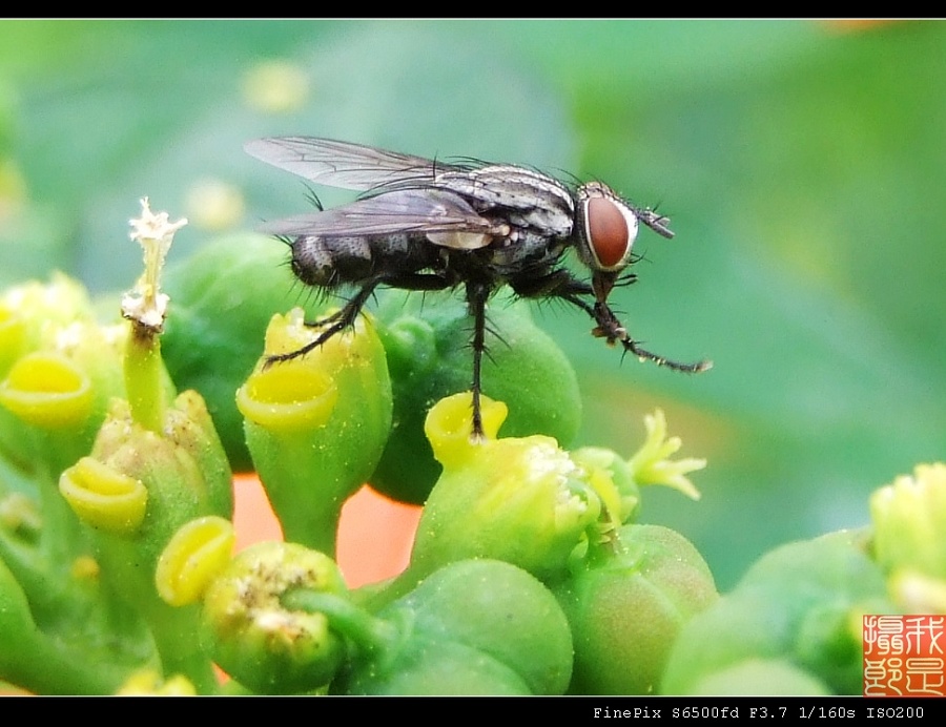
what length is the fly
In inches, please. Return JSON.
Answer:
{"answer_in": 0.4}
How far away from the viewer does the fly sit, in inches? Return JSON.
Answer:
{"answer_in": 1.5}
